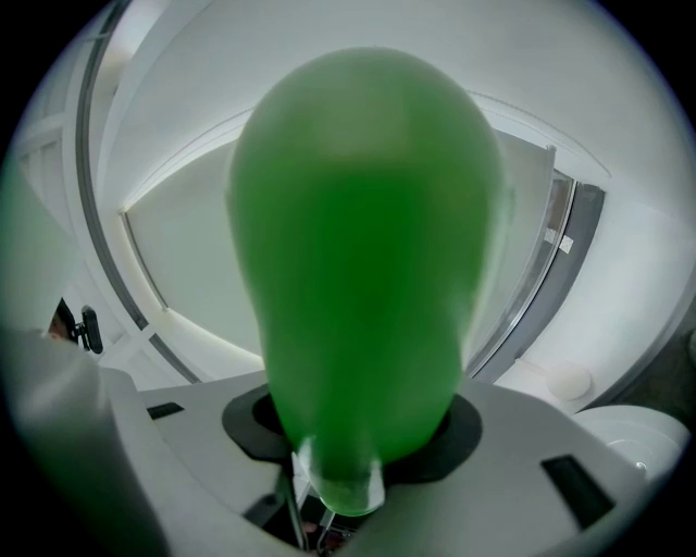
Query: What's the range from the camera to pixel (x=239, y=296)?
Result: ~16.8 in
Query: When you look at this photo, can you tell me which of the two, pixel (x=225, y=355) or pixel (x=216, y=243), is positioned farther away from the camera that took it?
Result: Pixel (x=225, y=355)
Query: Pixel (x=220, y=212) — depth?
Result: ~12.0 in
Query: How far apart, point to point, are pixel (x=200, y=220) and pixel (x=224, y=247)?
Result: ~4.3 in
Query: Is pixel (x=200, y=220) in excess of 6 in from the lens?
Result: Yes
